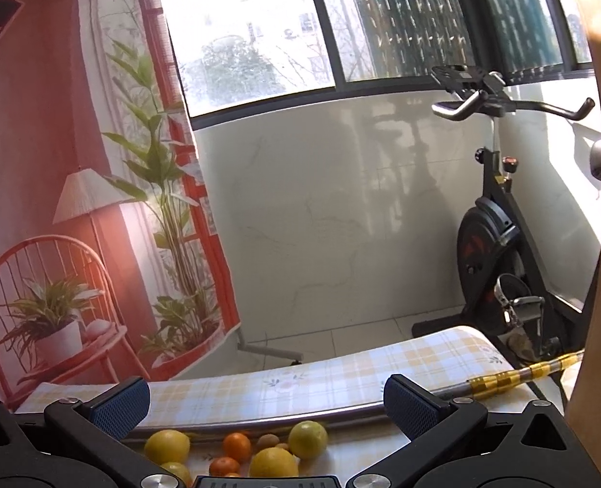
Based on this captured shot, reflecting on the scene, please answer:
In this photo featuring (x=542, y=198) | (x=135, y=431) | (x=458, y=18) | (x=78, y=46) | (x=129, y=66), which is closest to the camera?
(x=135, y=431)

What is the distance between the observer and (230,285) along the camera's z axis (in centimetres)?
138.4

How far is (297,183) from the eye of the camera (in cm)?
144.4

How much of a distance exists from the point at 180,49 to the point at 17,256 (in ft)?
3.766

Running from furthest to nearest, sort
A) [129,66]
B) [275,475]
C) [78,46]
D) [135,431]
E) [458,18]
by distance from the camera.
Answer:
1. [458,18]
2. [129,66]
3. [78,46]
4. [135,431]
5. [275,475]

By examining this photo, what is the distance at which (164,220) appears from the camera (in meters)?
1.118

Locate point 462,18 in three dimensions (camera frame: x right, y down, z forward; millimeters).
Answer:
(807, -1129, 1386)

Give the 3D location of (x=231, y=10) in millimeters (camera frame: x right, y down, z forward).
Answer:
(-274, -1055, 1347)

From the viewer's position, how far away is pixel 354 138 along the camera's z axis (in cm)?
141.1

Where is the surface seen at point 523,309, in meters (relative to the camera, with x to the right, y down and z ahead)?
(0.513, 0.129, 0.700)

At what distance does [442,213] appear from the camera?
1.481 m

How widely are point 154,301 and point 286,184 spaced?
691 mm

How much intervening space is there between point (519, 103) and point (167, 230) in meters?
1.221

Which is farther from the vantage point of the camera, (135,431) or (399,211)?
(399,211)

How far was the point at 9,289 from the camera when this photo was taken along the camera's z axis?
0.658 m

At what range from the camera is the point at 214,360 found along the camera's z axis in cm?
127.7

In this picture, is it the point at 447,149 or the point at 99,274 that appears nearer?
the point at 99,274

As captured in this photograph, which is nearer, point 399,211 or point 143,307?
point 143,307

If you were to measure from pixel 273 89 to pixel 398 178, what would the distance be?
0.649 m

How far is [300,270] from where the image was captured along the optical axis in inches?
59.83

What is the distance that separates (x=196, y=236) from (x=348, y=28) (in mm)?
1138

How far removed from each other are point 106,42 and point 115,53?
0.174ft

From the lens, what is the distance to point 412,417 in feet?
0.336
